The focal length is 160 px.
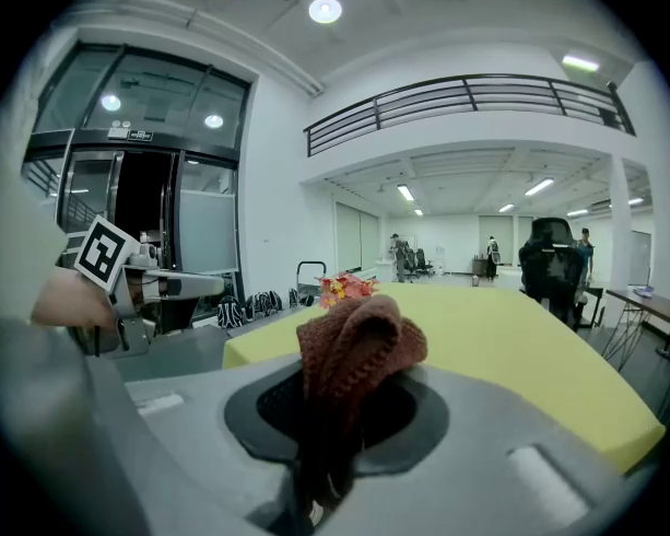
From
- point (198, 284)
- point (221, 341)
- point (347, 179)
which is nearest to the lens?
point (198, 284)

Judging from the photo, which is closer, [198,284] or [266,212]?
[198,284]

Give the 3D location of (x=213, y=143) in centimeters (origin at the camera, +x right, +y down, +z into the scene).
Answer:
(-194.3, -196.7, 192.6)

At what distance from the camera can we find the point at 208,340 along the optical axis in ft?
5.754

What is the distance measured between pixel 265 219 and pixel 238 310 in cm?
152.6

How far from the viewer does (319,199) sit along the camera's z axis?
3.713 metres

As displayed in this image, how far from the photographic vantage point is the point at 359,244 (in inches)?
225.50

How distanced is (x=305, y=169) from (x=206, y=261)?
98.70 inches

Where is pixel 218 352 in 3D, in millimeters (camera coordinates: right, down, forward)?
(-1335, 961, 1544)

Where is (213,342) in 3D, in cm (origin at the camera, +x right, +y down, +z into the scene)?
(-153.5, 94.2, 172.5)

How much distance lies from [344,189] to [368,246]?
2.574 meters

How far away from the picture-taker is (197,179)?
77.87 inches

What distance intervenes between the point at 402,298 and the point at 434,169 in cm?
345.1

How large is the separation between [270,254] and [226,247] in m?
0.743

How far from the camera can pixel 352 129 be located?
8.173 feet

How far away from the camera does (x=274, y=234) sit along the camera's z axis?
9.306 ft

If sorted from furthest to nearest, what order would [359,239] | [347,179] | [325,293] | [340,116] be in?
[359,239], [347,179], [340,116], [325,293]

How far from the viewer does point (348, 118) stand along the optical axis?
2.494 m

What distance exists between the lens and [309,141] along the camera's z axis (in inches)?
120.18

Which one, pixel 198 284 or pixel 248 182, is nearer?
pixel 198 284

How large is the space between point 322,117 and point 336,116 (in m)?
0.490

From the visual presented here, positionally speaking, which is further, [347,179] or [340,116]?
[347,179]

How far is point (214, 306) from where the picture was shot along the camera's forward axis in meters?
2.422
